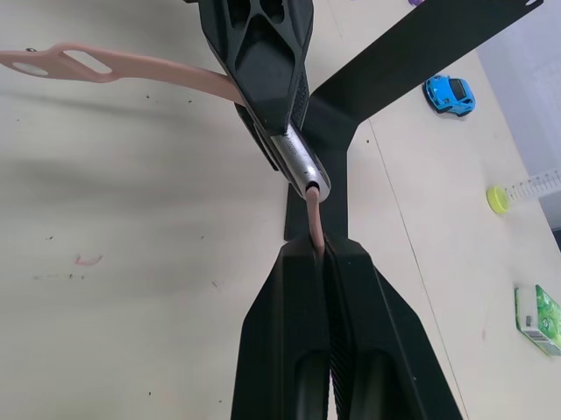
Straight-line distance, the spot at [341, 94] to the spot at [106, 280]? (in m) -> about 0.192 metres
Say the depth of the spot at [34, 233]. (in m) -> about 0.143 metres
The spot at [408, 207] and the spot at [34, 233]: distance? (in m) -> about 0.284 metres
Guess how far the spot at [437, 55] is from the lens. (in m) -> about 0.202 metres
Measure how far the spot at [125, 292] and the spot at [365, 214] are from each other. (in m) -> about 0.188 metres
